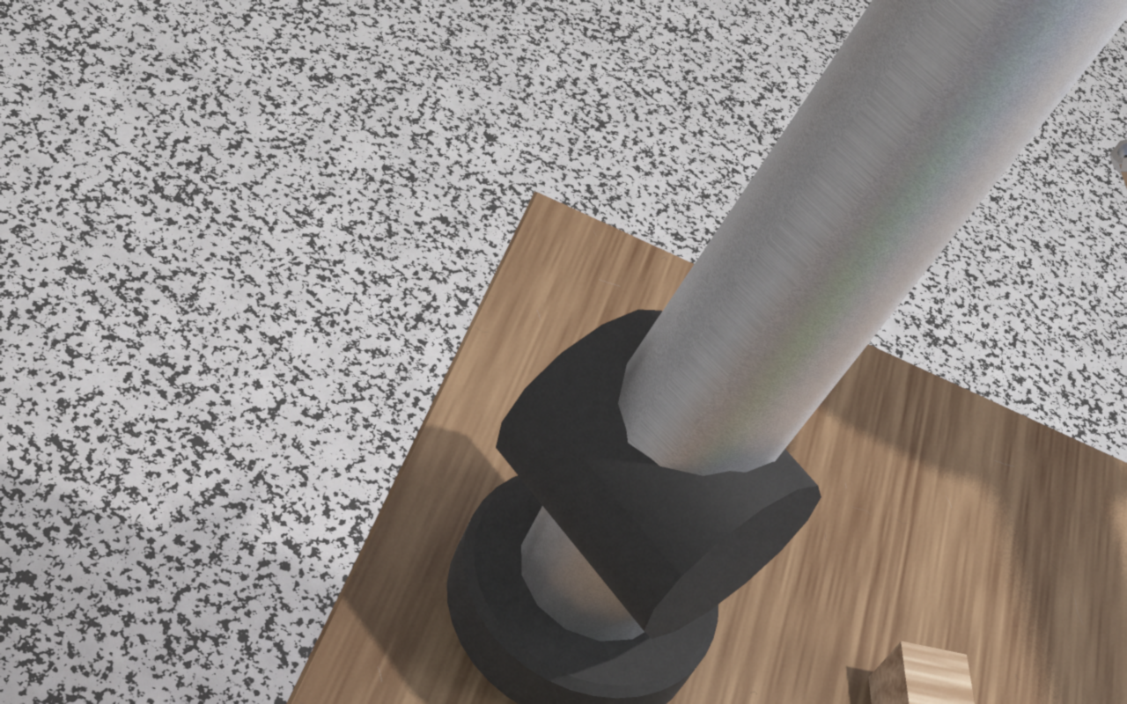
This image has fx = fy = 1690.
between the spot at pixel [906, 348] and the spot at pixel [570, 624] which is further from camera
The spot at pixel [906, 348] is further away.

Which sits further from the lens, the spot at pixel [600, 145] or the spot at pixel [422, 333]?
I think the spot at pixel [600, 145].

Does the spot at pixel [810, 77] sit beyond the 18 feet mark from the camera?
No

